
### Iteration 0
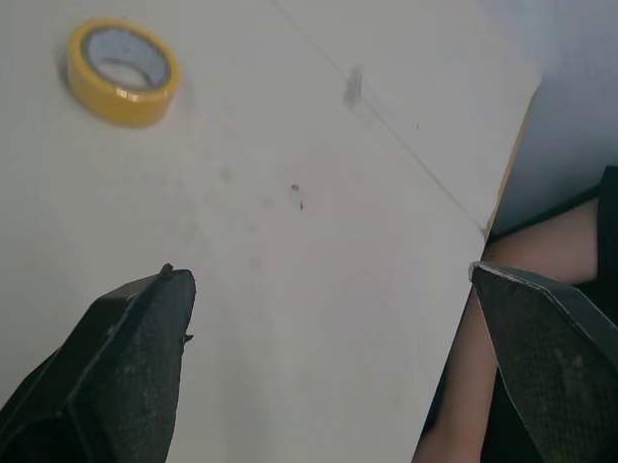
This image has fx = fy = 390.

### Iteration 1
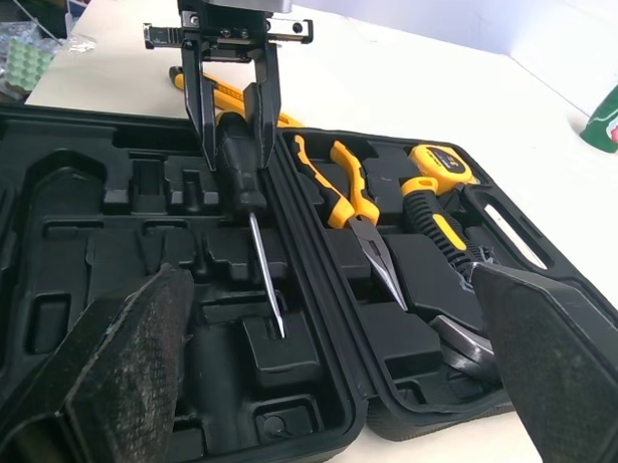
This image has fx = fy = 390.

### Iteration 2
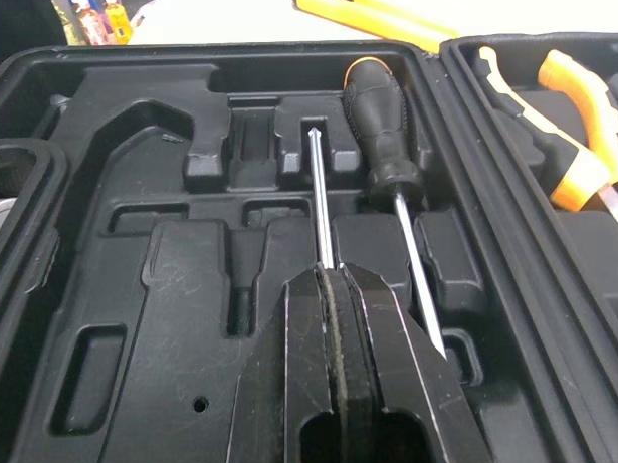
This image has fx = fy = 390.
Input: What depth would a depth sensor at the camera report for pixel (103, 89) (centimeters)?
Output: About 17.6 centimeters.
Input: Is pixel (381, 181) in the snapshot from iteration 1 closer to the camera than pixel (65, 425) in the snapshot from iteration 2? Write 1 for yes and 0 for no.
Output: 0
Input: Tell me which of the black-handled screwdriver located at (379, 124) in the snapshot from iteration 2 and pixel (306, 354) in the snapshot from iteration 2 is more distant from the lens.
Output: The black-handled screwdriver located at (379, 124) in the snapshot from iteration 2.
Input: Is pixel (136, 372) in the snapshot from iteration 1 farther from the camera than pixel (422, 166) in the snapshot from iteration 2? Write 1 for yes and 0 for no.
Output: 0
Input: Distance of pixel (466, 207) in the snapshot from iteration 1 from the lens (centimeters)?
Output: About 29.7 centimeters.
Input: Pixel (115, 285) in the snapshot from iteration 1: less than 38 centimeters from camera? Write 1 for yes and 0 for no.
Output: 1
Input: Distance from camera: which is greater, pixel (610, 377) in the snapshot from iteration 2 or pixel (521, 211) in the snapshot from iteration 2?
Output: Pixel (521, 211) in the snapshot from iteration 2.
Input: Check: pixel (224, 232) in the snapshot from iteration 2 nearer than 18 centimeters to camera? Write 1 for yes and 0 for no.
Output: 1
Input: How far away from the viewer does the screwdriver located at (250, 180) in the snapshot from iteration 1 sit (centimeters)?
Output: About 23.8 centimeters.
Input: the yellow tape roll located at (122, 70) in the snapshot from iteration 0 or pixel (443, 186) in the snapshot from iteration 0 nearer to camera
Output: The yellow tape roll located at (122, 70) in the snapshot from iteration 0.
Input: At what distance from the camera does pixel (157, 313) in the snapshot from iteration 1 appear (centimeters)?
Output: About 7.5 centimeters.
